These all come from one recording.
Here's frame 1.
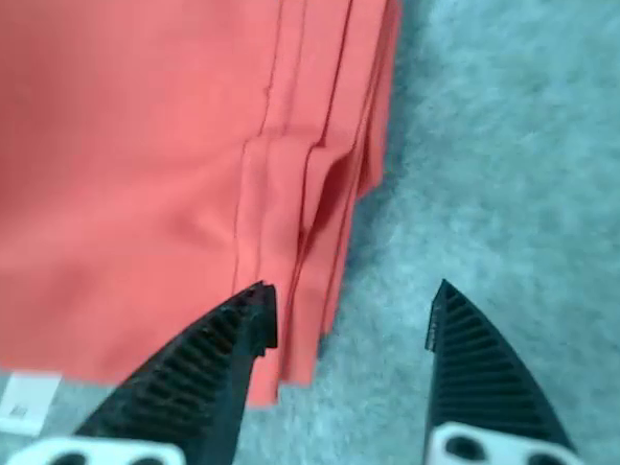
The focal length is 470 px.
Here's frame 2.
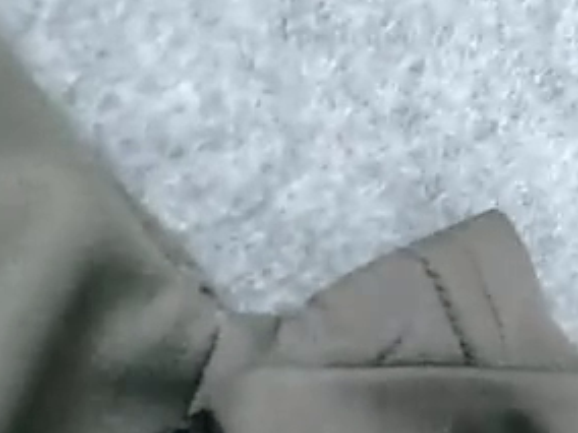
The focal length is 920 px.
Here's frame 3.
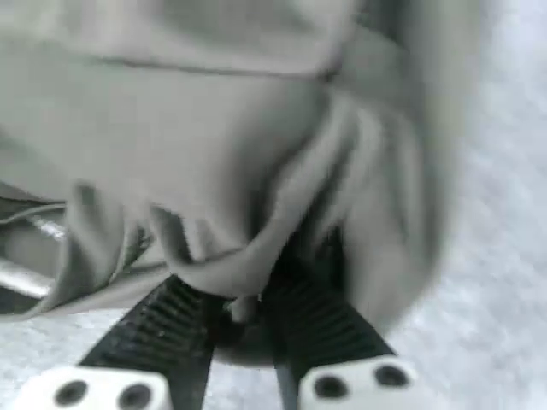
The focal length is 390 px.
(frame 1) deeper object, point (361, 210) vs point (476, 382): Point (361, 210).
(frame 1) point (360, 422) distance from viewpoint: 179 mm.
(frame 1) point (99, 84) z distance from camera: 126 mm.
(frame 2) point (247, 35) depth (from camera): 120 mm.
